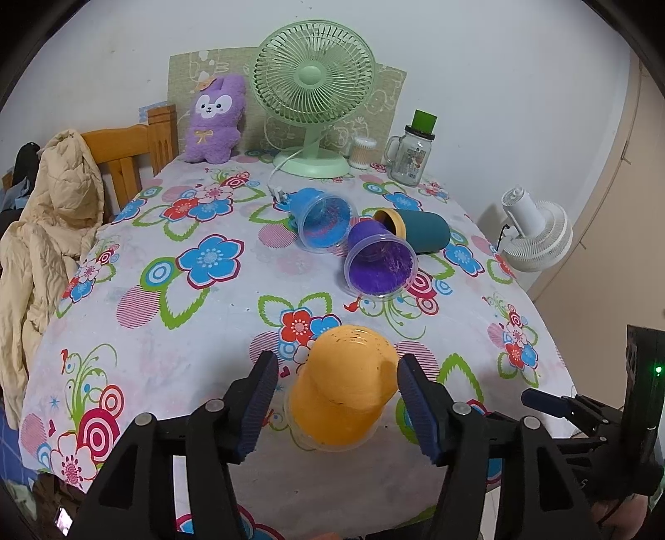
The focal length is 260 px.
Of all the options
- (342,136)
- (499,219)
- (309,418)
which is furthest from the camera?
(499,219)

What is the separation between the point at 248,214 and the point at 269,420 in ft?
0.96

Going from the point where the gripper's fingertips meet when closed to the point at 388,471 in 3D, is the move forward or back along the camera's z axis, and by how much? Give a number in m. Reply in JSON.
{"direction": "forward", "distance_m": 0.031}

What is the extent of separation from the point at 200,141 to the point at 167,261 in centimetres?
35.8

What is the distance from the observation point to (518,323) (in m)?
0.30

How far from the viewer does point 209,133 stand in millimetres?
434

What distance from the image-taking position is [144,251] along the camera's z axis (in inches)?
10.64

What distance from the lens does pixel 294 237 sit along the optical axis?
1.108ft

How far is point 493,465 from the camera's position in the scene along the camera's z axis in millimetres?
164

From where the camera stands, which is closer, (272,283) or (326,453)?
(326,453)

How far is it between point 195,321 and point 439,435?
0.758 ft

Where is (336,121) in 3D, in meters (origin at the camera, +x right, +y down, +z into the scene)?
(0.002, -0.316, 0.403)

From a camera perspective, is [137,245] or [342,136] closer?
[137,245]

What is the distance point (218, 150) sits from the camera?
469mm

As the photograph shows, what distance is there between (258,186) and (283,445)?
42.0 cm

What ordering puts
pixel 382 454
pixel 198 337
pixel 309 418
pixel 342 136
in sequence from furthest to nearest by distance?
pixel 342 136
pixel 198 337
pixel 382 454
pixel 309 418

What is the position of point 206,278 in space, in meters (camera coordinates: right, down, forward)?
(-0.144, -0.013, 0.261)

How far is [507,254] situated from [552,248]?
175 millimetres

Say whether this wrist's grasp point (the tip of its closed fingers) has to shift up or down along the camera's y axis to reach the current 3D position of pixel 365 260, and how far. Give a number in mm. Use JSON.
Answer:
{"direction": "up", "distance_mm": 72}

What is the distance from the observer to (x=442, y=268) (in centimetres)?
35.4

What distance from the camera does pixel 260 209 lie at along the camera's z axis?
374mm

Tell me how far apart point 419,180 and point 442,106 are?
0.26 metres

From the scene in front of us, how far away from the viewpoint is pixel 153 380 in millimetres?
171

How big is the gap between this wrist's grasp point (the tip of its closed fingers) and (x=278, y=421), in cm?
9.3

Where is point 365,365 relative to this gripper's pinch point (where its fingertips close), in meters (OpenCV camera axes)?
(0.017, 0.006, 0.004)

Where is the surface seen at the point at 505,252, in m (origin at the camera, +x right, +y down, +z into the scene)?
(0.582, -0.128, 0.727)

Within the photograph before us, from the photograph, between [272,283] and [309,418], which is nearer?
[309,418]
